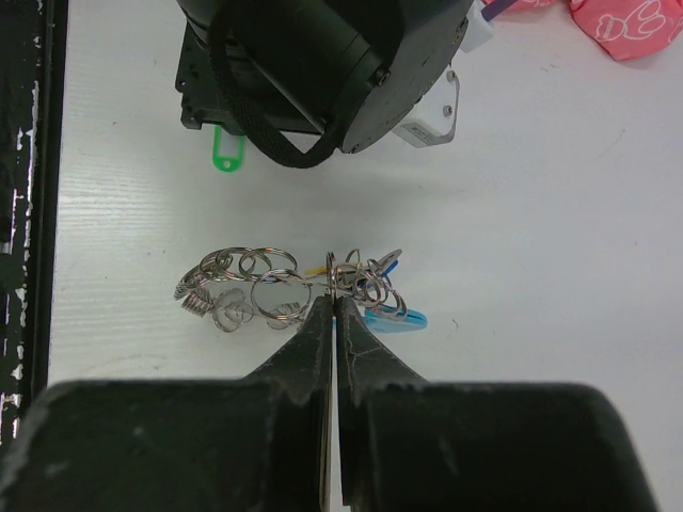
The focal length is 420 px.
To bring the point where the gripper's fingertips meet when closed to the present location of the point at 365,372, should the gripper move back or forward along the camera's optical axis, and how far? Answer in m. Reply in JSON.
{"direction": "back", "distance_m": 0.067}

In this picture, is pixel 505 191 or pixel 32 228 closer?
pixel 32 228

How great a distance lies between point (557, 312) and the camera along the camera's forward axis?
0.40 meters

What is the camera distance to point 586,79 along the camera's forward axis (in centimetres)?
46.5

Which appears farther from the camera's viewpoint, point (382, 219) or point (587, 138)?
point (587, 138)

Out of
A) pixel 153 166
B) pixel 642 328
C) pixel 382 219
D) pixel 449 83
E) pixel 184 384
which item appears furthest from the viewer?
pixel 642 328

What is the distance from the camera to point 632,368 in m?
0.42

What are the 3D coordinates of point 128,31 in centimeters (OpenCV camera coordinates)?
(-16.2, -17.2, 31.3)

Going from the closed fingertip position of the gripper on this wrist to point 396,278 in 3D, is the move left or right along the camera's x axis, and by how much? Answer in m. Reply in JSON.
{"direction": "right", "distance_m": 0.048}

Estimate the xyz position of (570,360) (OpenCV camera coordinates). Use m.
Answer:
(0.220, 0.098, 0.396)

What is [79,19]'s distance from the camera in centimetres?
30.3

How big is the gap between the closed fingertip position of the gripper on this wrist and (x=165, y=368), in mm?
191

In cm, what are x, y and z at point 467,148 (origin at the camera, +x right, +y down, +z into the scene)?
(12.1, -10.4, 39.7)

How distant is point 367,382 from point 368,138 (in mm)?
100

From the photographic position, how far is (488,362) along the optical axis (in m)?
0.37

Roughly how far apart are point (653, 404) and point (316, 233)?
388 millimetres

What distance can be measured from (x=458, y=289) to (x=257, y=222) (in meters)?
0.18

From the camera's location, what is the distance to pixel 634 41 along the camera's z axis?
0.46 m

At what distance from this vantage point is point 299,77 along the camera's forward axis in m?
0.12

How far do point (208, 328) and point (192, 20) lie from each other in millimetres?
201

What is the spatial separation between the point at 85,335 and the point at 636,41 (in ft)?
2.00

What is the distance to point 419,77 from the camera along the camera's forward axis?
138 mm

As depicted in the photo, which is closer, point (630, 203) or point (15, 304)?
point (15, 304)

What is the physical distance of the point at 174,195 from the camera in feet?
1.00

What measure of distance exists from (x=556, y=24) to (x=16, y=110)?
20.60 inches

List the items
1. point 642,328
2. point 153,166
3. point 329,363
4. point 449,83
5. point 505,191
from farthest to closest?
point 642,328, point 505,191, point 153,166, point 449,83, point 329,363

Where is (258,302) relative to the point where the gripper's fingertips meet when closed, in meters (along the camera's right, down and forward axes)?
(-0.060, 0.017, 0.163)
